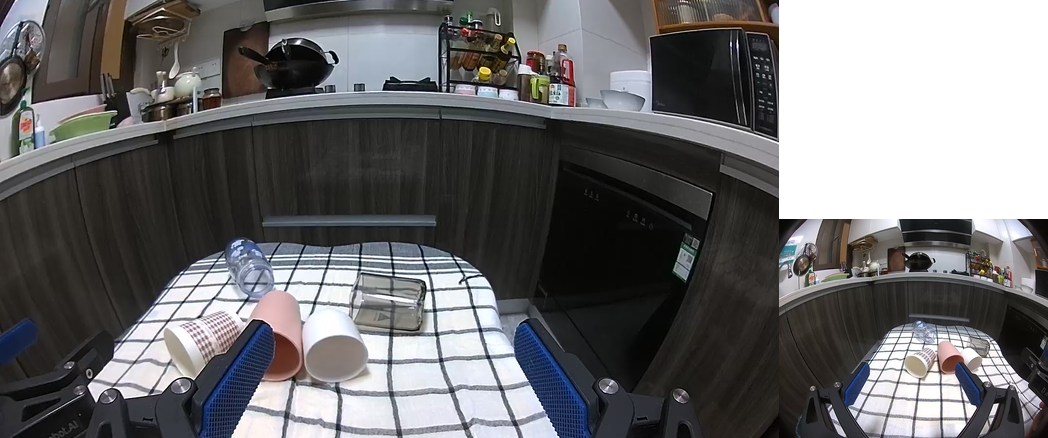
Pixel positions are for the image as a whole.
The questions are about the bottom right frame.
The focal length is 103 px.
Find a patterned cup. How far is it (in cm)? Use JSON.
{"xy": [920, 362], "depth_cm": 25.9}
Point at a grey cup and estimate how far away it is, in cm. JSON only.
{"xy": [978, 345], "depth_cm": 33.6}
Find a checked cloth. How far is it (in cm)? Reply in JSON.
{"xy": [913, 404], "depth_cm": 20.3}
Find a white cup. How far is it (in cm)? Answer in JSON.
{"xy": [971, 359], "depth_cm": 25.5}
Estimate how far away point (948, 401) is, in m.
0.20
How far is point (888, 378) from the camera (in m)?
0.27
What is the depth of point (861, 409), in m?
0.17
